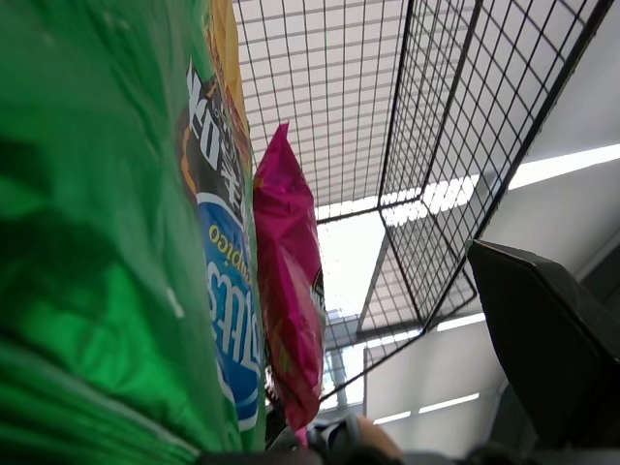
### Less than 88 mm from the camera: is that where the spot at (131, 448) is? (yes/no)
Yes

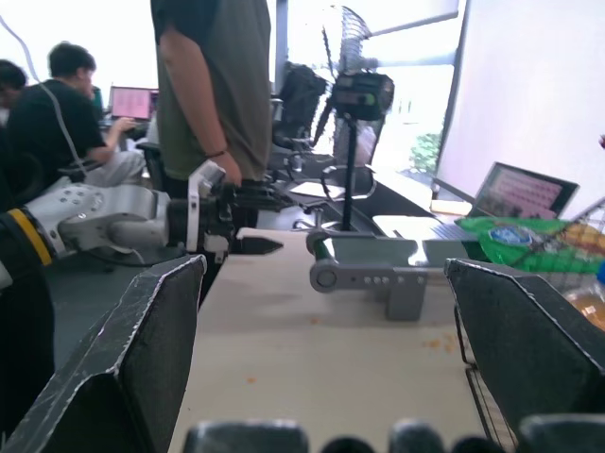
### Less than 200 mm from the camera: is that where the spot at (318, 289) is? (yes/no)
No

